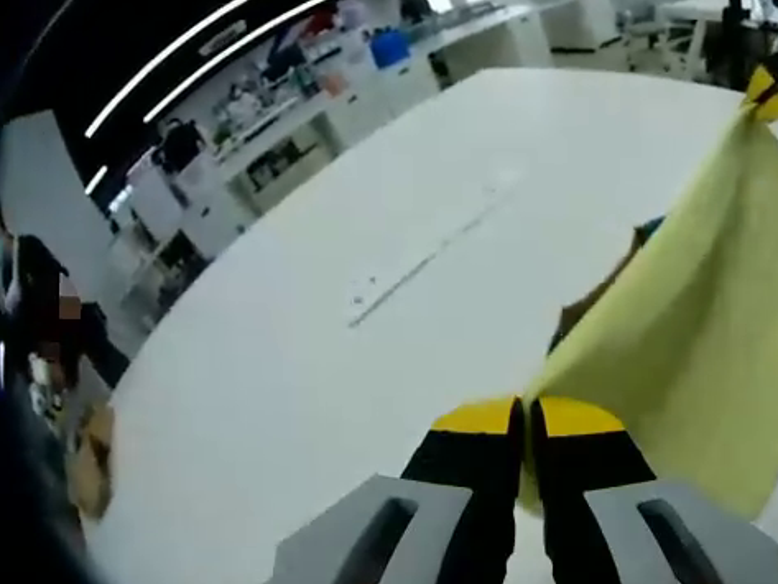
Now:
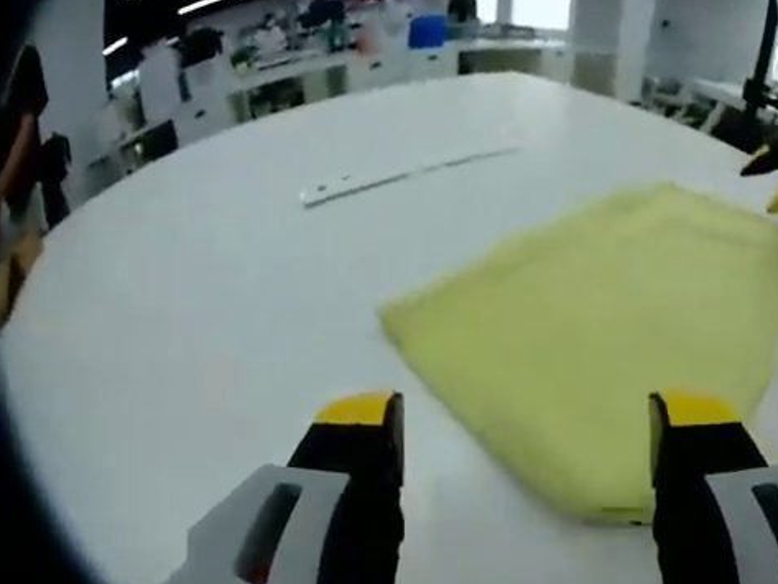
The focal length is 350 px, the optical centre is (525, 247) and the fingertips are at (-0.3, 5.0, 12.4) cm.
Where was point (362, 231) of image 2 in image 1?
[415, 341]
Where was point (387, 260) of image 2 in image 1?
[450, 371]
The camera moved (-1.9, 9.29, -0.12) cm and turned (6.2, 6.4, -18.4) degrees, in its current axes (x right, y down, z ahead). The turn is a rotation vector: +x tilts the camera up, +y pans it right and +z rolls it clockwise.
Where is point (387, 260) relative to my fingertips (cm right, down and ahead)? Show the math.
Match in image 1: (450, 371)
Lens distortion: small
With the camera's turn undone = (450, 371) rotated by (-6.2, -6.4, 18.4) degrees = (359, 381)
Parallax in y = 381 - 260 = 121 px
Pixels from centre = 381 - 247 = 134 px
Depth = (focal length * move down - pixels from centre * move ahead) / parallax = (350 * 9.29 - 134 * (-0.12)) / 121 = (3251.5 - (-16.08)) / 121 = 3267.58 / 121 = 27.0 cm
Right of the camera: about -11.2 cm
Down from the camera: about 1.1 cm
Offset = (right, down, depth) - fingertips = (-11.2, 1.1, 27.0) - (-0.3, 5.0, 12.4) = (-10.9, -3.9, 14.6) cm
Between the fingers? no
